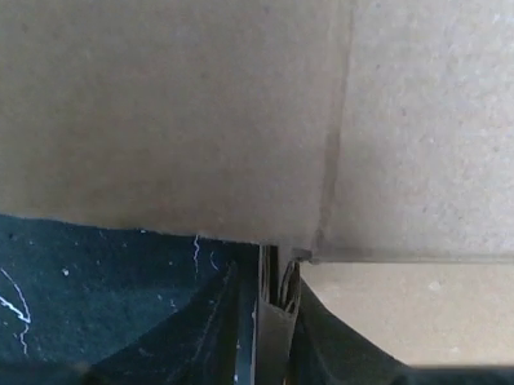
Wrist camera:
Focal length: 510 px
How far must the end effector move forward until its tips are level with the plain brown paper box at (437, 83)? I need it in cm.
about 1.6 cm

Is the gripper lined up with the plain brown paper box to within 3 cm? Return a boolean.
false

